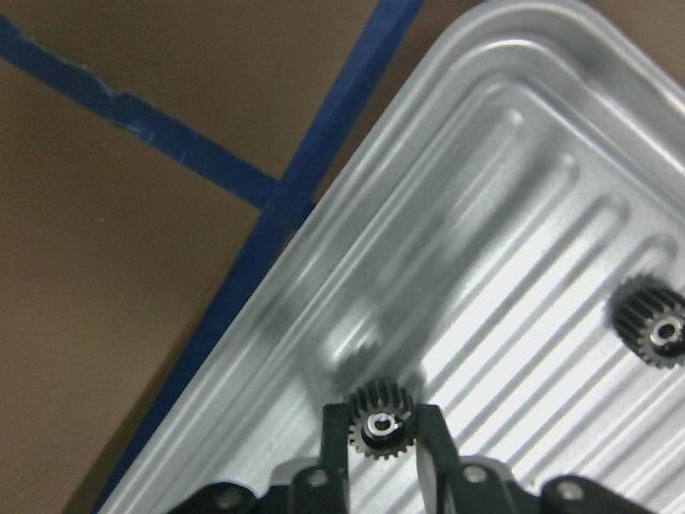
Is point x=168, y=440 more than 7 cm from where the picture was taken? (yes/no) yes
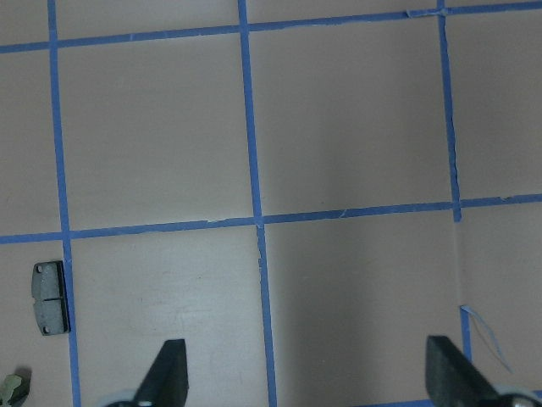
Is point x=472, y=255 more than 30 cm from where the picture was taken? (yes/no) yes
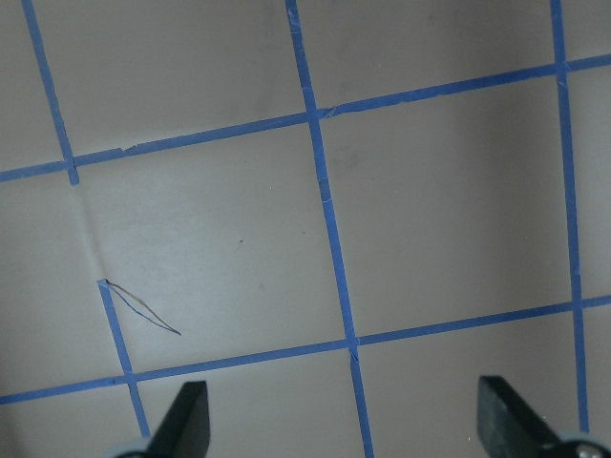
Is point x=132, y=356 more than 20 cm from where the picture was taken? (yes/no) yes
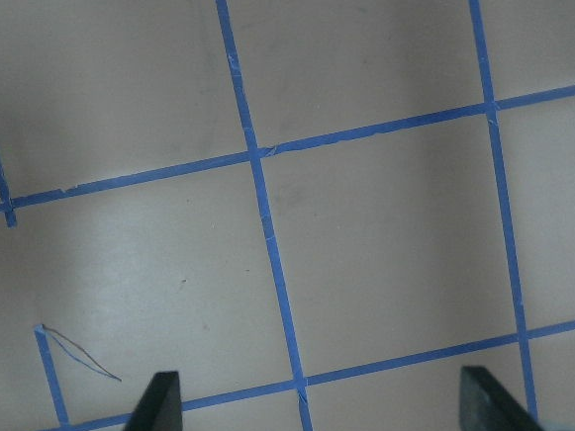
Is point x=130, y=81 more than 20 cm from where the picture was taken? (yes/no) yes
